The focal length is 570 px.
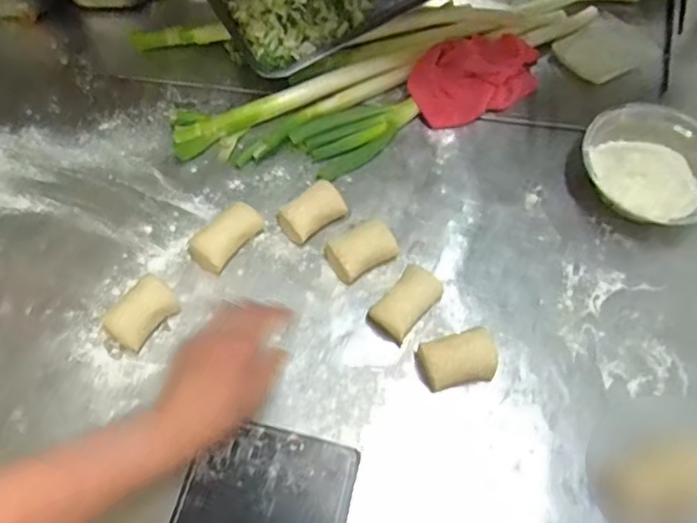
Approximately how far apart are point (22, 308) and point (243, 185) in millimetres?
283

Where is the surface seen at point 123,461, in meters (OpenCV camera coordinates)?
(-0.154, 0.137, 0.387)

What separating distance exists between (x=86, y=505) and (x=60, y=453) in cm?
3.8

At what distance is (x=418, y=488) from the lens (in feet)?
1.84

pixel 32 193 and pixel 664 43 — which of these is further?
pixel 664 43

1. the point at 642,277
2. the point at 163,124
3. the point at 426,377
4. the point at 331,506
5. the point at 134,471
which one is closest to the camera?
the point at 134,471

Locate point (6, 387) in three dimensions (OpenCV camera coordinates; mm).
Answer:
(-355, 130, 580)

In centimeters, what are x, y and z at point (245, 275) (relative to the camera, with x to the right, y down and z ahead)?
(-11.7, 1.6, 64.3)

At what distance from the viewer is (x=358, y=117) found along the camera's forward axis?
0.73 meters

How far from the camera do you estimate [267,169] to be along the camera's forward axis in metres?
0.70

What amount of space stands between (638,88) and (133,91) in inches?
26.54

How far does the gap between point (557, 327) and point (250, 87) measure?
495mm

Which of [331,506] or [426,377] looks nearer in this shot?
[331,506]

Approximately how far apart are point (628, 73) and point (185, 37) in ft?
1.95

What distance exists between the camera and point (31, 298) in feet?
2.04

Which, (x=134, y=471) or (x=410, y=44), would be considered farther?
(x=410, y=44)

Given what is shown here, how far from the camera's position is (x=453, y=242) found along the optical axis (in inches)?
26.44

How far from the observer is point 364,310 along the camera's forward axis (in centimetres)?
62.9

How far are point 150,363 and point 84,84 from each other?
410mm

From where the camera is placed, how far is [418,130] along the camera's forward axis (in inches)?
29.15

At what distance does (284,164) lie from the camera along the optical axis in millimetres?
707

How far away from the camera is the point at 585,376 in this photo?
60.4 centimetres

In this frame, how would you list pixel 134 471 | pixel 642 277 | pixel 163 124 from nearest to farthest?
pixel 134 471, pixel 642 277, pixel 163 124
